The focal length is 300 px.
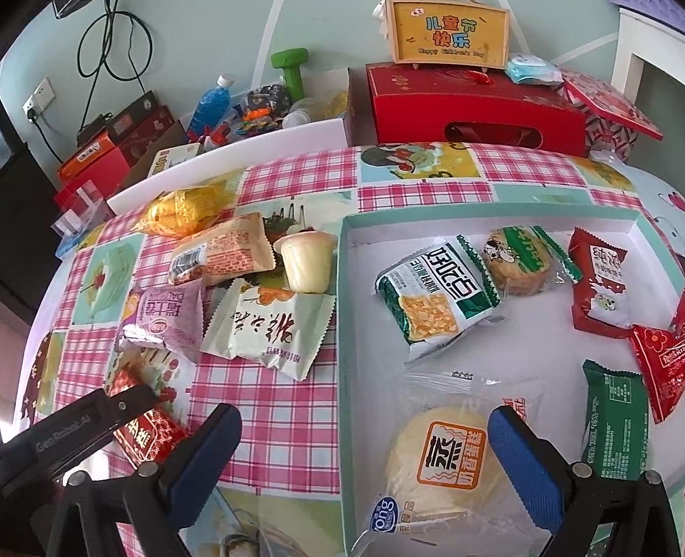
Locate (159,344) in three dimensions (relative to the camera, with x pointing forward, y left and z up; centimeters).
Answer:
(18.6, 13.6, -4.4)

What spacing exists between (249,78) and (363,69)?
0.780ft

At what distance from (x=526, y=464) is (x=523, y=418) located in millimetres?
86

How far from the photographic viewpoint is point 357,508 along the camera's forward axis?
4.80 inches

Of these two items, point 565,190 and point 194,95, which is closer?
point 565,190

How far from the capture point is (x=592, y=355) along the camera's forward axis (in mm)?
141

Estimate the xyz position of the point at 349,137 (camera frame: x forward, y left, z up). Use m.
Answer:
(0.332, -0.005, 0.172)

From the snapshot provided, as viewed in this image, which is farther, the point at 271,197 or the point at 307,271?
the point at 271,197

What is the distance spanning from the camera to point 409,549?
0.340 ft

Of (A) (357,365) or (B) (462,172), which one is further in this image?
(B) (462,172)

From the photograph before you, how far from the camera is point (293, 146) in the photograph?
33.1 centimetres

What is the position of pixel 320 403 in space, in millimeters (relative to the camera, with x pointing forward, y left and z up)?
(167, 14, -74)

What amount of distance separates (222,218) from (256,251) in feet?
0.30

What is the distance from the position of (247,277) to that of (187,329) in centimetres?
6.7

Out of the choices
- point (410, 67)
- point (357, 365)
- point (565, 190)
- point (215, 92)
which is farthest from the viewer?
point (215, 92)

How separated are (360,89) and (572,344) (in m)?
0.58

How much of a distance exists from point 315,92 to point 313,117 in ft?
0.62

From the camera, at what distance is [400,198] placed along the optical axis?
9.95 inches

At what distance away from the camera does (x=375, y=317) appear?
7.54 inches

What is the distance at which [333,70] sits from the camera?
496 millimetres

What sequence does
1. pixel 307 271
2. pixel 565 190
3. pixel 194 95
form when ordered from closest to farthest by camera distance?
pixel 307 271
pixel 565 190
pixel 194 95

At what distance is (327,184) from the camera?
0.911ft

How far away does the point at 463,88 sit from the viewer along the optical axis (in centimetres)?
33.4
